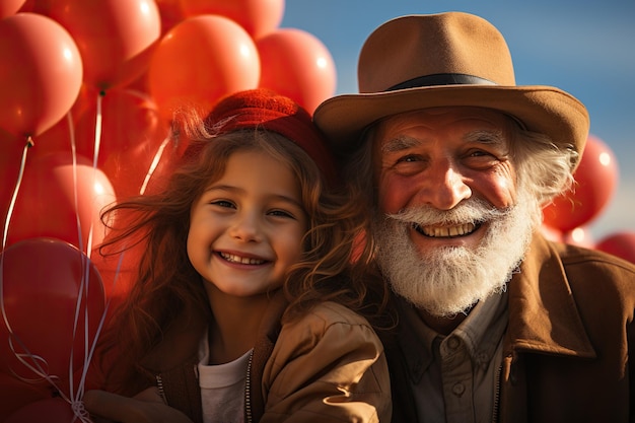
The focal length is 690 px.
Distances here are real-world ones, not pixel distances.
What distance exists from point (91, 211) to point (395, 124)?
5.00ft

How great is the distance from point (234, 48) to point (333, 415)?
227 cm

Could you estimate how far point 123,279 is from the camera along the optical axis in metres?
3.36

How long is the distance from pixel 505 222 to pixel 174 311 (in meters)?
1.48

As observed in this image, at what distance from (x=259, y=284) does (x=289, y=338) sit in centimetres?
29

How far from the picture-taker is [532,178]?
9.97 ft

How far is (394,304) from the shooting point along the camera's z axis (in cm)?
302

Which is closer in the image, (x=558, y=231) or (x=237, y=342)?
(x=237, y=342)

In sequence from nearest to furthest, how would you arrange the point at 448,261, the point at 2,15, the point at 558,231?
the point at 448,261 < the point at 2,15 < the point at 558,231

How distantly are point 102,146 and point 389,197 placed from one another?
1697 millimetres

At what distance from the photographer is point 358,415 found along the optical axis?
2229 mm

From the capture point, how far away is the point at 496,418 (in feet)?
8.57

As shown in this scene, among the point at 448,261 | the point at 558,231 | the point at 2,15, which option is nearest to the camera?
the point at 448,261

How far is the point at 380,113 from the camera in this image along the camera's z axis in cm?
286

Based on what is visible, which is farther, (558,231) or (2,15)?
(558,231)

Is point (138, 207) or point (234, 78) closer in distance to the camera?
point (138, 207)

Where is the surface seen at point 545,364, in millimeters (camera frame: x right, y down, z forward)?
(878, 591, 2654)

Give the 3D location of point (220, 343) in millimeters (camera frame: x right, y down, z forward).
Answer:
(-405, 552, 2881)

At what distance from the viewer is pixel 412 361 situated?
9.43 ft

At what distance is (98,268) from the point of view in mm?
3324

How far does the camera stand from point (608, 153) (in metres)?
5.01

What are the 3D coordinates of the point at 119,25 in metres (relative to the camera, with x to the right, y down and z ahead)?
(-1.01, -0.95, 3.51)

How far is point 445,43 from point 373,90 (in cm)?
37
